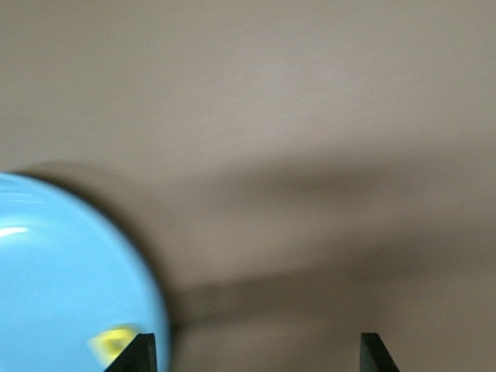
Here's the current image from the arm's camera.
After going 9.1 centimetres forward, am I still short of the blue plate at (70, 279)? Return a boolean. false
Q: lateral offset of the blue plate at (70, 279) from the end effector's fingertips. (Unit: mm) left by 128
